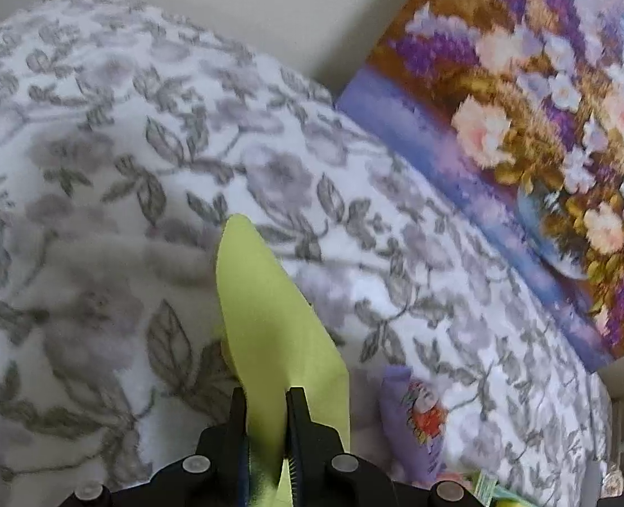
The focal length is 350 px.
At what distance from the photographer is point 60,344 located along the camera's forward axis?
0.15 metres

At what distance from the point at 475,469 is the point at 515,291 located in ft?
0.78

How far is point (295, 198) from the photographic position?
28.1 cm

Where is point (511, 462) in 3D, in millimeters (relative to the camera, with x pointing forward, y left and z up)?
(256, -210, -193)

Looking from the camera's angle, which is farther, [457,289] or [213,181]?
[457,289]

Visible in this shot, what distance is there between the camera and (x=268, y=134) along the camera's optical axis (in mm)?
310

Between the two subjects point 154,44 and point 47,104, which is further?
point 154,44

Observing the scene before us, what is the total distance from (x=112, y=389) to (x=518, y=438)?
1.211 feet

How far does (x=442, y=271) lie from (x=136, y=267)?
10.67 inches

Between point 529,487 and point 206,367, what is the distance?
1.185ft

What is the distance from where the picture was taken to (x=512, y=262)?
0.41 meters

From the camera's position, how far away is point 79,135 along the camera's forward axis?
0.717 ft

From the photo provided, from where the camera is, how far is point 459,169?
1.249 feet

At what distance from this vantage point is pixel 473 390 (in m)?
0.27

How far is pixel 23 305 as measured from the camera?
0.14 metres

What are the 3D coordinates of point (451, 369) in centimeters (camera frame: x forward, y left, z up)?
(27.0, -12.4, -9.4)

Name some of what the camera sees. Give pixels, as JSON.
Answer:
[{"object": "thin lime green cloth", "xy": [271, 329]}]

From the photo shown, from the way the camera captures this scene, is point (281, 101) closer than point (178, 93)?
No
